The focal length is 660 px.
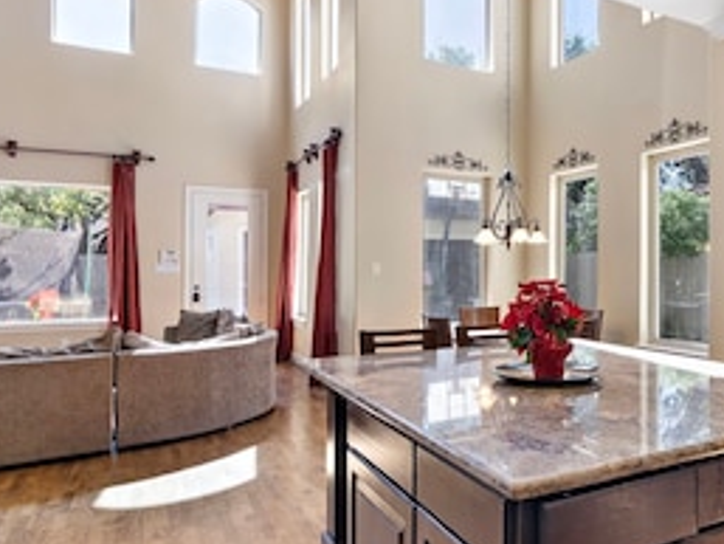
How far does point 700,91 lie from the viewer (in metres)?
4.34

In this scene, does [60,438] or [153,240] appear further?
[153,240]

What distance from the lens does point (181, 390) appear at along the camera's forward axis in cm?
509

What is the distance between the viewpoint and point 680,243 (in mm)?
4753

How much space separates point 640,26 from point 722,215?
2121 millimetres

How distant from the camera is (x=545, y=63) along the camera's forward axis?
6.34m

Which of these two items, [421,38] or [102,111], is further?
[102,111]

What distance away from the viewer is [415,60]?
6491 millimetres

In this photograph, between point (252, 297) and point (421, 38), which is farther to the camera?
point (252, 297)

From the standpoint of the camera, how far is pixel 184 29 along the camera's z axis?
8.40 m

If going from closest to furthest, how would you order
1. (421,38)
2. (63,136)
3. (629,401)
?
1. (629,401)
2. (421,38)
3. (63,136)

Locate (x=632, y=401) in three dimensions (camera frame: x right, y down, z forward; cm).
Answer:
(80, 38, 181)

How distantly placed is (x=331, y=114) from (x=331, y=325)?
2165 millimetres

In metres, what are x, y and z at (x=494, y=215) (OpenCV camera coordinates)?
(1.39, -0.57, 6.48)

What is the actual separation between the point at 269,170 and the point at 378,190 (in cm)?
264

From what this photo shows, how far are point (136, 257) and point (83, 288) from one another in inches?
27.7

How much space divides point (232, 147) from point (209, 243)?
1171mm

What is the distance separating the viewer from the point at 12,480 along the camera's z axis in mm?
4578

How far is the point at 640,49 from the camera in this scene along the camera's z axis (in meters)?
4.98

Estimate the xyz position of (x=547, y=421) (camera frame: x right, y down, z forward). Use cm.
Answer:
(49, 38, 164)

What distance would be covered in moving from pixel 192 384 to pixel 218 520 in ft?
5.28

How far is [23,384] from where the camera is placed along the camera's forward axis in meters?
4.77

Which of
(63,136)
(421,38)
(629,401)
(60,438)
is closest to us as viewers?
(629,401)
